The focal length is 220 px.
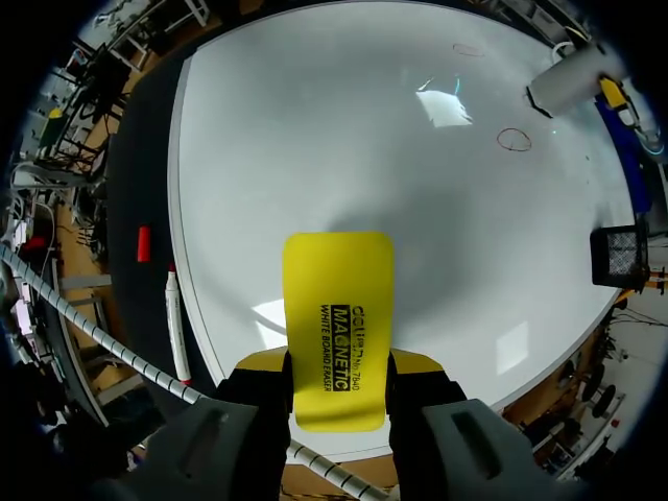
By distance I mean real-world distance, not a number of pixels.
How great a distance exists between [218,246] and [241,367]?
12.1cm

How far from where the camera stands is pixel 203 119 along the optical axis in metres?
0.166

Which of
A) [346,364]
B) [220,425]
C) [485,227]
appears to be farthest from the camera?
[485,227]

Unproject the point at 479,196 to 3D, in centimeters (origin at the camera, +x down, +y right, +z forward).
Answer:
(-4.9, 11.8, 15.3)

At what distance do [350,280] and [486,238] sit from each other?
0.448 feet

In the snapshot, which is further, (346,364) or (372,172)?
(372,172)

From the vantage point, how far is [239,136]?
0.537 ft

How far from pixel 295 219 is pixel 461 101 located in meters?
0.199

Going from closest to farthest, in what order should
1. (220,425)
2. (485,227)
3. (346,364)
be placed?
(220,425) < (346,364) < (485,227)

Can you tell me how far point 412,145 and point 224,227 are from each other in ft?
0.551

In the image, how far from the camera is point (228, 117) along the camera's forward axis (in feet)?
0.540

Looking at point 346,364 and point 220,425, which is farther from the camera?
point 346,364

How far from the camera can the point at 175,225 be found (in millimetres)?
166

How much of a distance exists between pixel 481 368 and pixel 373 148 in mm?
216

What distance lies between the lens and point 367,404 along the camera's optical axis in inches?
3.37

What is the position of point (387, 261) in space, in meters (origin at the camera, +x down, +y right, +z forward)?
(0.002, 0.020, 0.090)

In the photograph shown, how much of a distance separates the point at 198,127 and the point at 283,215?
5.80 inches

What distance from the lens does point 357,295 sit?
8.8 centimetres

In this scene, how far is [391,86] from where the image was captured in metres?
0.157

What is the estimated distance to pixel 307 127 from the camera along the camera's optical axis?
0.527 feet

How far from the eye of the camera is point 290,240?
0.089 m

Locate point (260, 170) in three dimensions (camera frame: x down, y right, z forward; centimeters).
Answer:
(-6.9, -6.5, 16.2)

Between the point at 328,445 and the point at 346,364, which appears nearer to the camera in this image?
the point at 346,364
